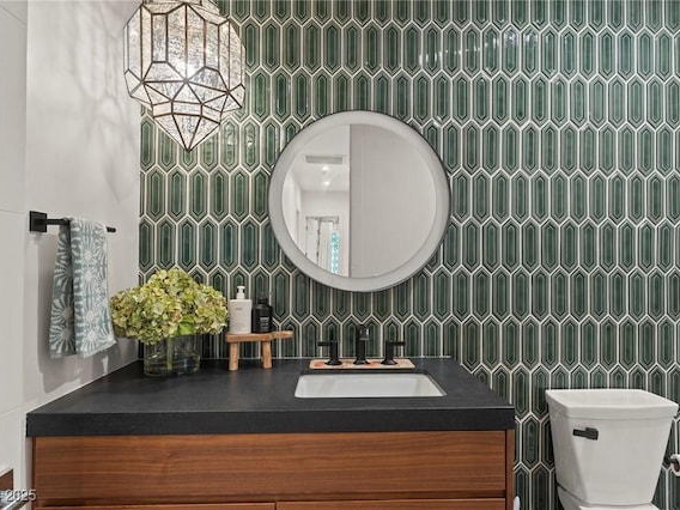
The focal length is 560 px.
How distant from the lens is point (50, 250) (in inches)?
58.7

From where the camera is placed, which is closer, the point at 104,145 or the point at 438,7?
the point at 104,145

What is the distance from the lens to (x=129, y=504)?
4.45 ft

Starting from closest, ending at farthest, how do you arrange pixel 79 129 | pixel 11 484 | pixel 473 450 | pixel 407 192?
pixel 11 484
pixel 473 450
pixel 79 129
pixel 407 192

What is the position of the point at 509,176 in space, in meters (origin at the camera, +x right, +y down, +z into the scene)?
(0.66, -0.31, 2.17)

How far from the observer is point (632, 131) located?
2173 millimetres

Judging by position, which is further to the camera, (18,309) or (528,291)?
(528,291)

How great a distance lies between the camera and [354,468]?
138cm

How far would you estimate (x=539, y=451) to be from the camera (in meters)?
2.16

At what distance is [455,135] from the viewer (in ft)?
7.13

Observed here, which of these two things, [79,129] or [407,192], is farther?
[407,192]

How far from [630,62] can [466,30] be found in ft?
2.17

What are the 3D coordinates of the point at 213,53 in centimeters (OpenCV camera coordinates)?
(-38, -60, 169)

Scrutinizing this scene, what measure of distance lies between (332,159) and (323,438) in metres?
1.12

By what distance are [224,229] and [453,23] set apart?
1204 millimetres

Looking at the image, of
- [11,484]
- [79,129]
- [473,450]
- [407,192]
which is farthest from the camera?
[407,192]

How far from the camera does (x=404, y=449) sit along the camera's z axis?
1.38m

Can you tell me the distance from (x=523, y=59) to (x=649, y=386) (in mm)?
1374

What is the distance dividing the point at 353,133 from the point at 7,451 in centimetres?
151

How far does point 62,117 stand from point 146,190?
62cm

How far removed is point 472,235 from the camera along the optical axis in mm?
2167

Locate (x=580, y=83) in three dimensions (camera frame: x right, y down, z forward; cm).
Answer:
(94, -68, 218)

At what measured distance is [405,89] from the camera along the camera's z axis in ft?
7.15
